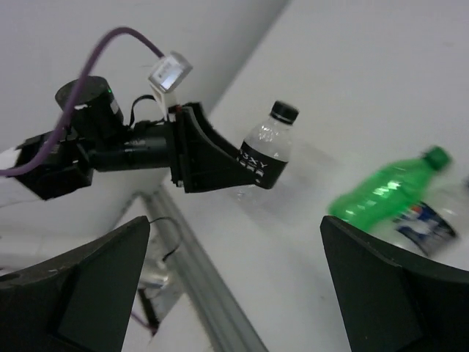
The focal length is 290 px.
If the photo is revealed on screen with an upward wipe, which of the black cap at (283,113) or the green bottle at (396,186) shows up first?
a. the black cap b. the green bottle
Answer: b
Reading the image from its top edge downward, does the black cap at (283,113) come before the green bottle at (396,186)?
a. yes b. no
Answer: a
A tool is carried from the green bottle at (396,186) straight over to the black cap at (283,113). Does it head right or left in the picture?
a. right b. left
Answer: b
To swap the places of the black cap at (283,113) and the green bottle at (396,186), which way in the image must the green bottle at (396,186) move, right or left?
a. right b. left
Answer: b
